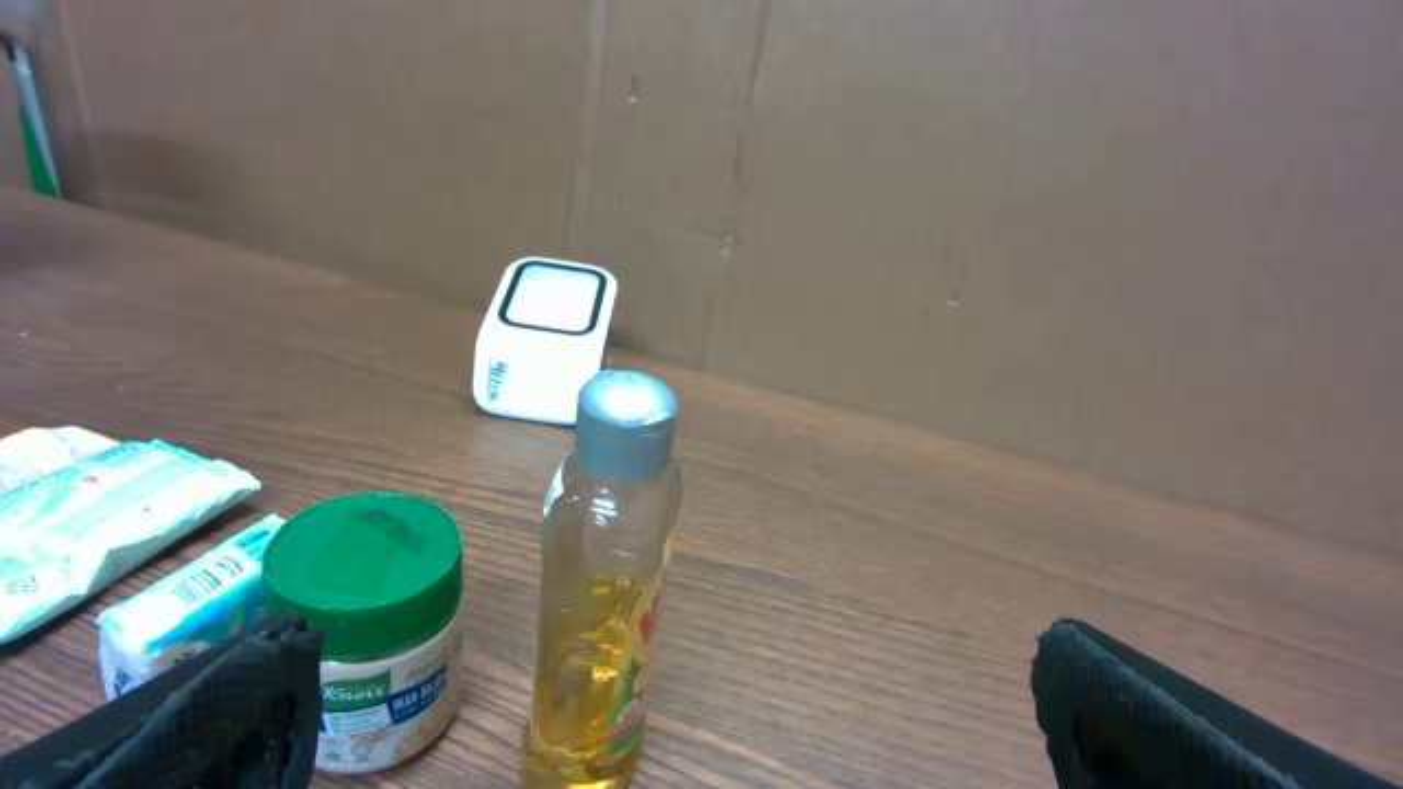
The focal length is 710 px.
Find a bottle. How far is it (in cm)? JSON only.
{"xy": [617, 485], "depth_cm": 21.7}
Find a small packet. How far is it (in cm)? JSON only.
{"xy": [95, 516], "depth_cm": 32.8}
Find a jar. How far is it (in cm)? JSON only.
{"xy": [362, 559], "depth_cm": 24.7}
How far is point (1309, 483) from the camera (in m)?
0.546
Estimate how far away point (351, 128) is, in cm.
69.1
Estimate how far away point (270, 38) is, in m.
0.685
